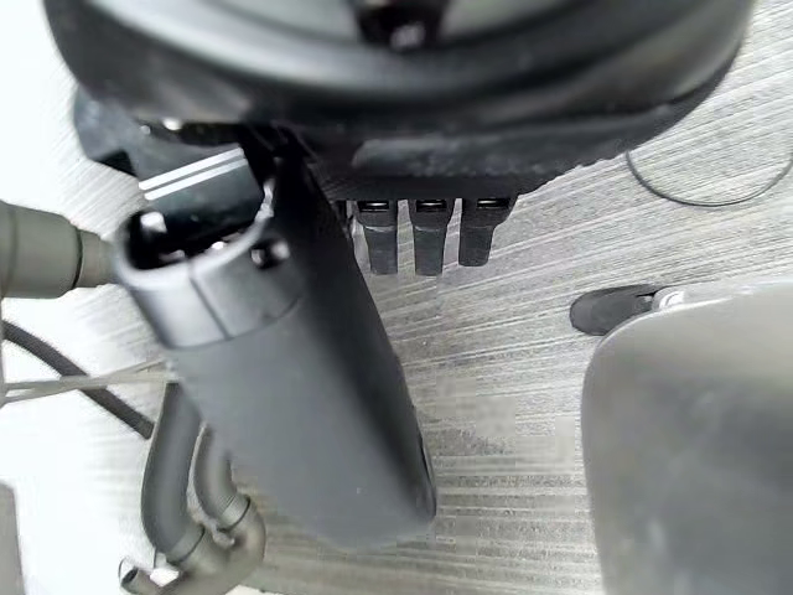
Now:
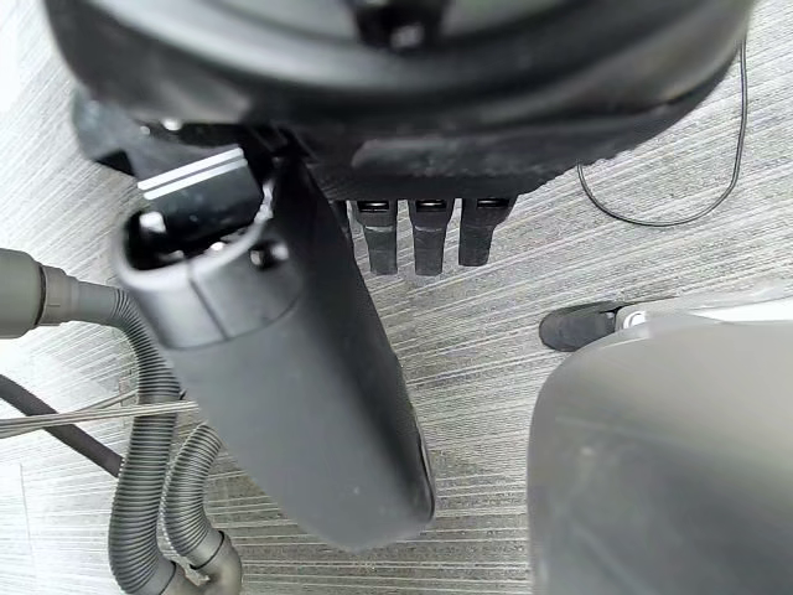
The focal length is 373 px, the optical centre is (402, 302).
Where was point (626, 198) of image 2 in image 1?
[674, 175]
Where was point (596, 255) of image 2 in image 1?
[636, 236]
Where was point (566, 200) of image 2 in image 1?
[608, 175]
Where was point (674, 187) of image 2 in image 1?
[727, 165]
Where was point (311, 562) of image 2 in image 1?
hidden
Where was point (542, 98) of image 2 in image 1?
on the gripper
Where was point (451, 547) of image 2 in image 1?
[468, 523]
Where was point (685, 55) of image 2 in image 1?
on the gripper
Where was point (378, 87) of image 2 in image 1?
on the gripper
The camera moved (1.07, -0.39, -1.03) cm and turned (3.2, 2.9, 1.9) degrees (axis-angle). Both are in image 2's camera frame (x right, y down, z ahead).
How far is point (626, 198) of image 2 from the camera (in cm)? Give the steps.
Match in image 1: (674, 175)
Lens distortion: small
Without the rotation = (674, 175) rotated by (-3.2, -2.9, -1.9) degrees = (638, 194)
Parallax in x = 638 - 626 = 12 px
Pixels from centre = 638 - 402 = 236 px
Depth = (focal length · move right - pixels from centre · move ahead) / parallax = (373 · 1.07 - 236 · (-1.03)) / 12 = (399.11 - (-243.08)) / 12 = 642.19 / 12 = 53.5 cm
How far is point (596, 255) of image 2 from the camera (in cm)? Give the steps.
Match in image 1: (636, 236)
Lens distortion: small
Without the rotation = (636, 236) rotated by (-3.2, -2.9, -1.9) degrees = (607, 252)
Parallax in x = 607 - 596 = 11 px
Pixels from centre = 607 - 402 = 205 px
Depth = (focal length · move right - pixels from centre · move ahead) / parallax = (373 · 1.07 - 205 · (-1.03)) / 11 = (399.11 - (-211.15)) / 11 = 610.26 / 11 = 55.5 cm
